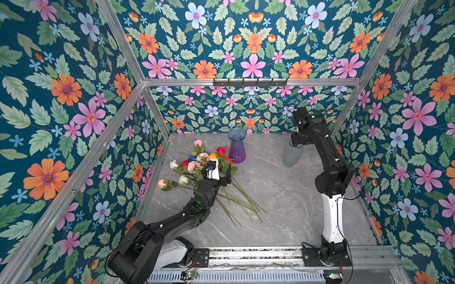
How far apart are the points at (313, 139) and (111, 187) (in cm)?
87.3
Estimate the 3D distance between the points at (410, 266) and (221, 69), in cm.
120.2
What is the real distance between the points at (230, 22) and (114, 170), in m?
0.83
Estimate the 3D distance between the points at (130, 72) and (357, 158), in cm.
132.4
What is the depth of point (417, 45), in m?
0.67
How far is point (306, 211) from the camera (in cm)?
88.1
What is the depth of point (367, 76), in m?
0.91
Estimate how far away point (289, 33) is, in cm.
77.4
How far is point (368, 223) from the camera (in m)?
0.89
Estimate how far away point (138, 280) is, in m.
0.41
